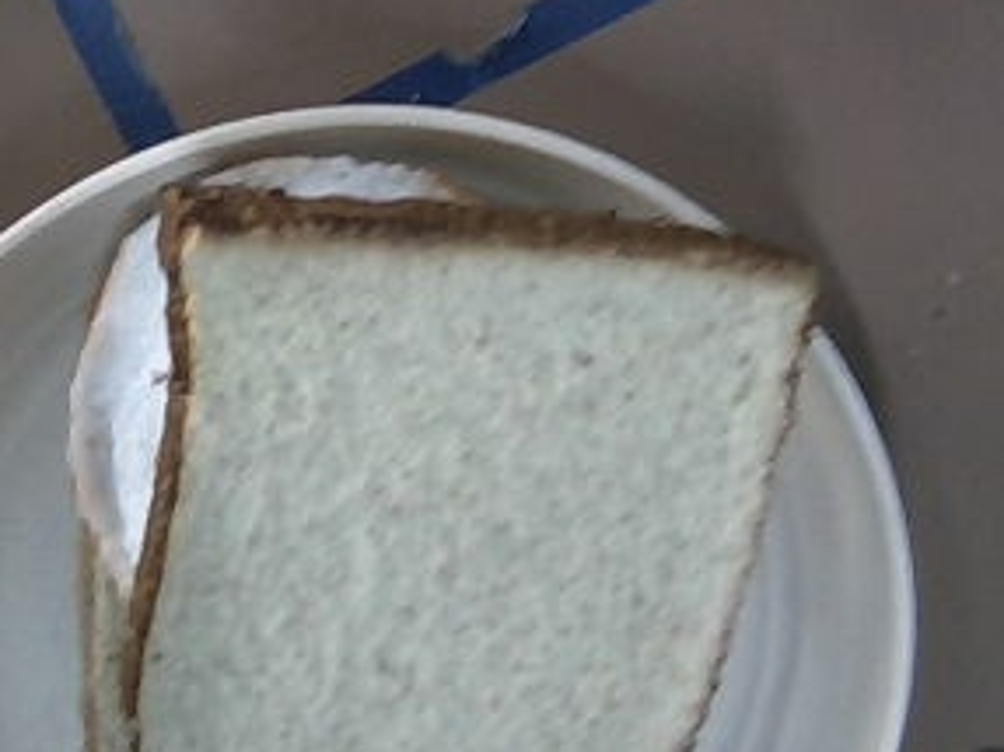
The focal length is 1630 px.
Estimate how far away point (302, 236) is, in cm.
24.3
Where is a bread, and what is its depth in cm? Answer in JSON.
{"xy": [470, 438], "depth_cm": 25.9}
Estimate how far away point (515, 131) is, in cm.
27.2
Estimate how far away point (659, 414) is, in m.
0.265
